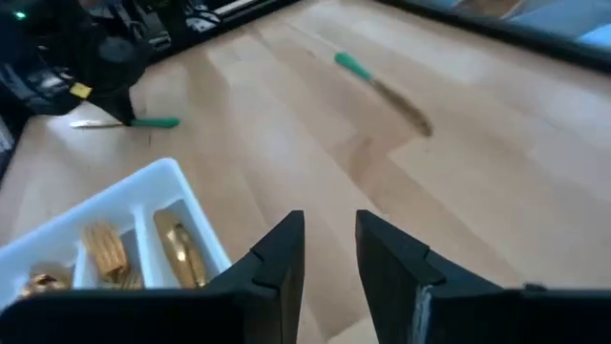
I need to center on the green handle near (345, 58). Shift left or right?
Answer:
right
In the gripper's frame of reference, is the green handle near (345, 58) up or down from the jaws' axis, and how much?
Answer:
It's 5.1 centimetres up.
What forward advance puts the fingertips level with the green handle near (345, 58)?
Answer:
It's 41.2 centimetres.
